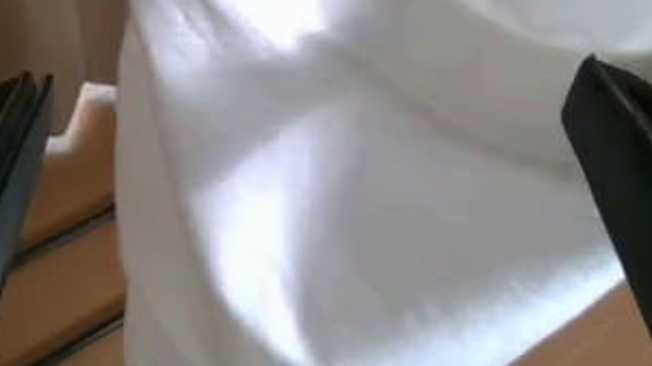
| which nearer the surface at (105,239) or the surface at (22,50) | The surface at (22,50) |
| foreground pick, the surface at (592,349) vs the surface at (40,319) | The surface at (40,319) |
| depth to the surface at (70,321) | 103.3 centimetres |
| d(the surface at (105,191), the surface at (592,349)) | 83.6 centimetres |
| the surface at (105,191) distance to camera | 112.3 centimetres |
